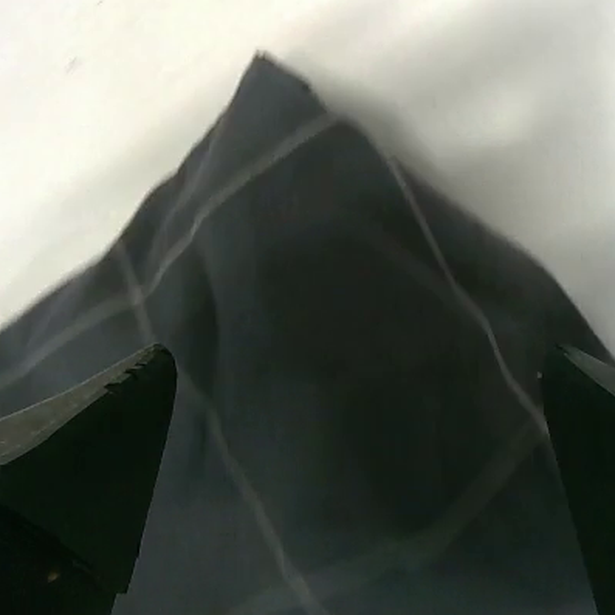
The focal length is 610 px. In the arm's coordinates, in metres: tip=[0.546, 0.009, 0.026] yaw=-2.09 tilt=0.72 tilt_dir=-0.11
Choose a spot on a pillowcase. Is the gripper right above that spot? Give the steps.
Pillowcase: pixel (327, 401)
Going straight down, the gripper lands at: (372, 345)
Offset right in the image ≈ -0.012 m
Offset up in the image ≈ -0.016 m
Image right, in the arm's axes = (cos(yaw), sin(yaw)) = (cos(-2.09), sin(-2.09)) = (-0.496, -0.868)
Image up, in the arm's axes = (-sin(yaw), cos(yaw)) = (0.868, -0.496)
Move = offset right × image right + offset up × image up = -0.012 × (-0.496, -0.868) + (-0.016) × (0.868, -0.496) = (-0.008, 0.018) m
Target = tip + move = (0.546, 0.009) + (-0.008, 0.018) = (0.538, 0.027) m
Distance to move = √((-0.008)² + 0.018²) = 0.01970 m
Lined up (within 0.02 m)? 0.01970 < 0.02, so yes
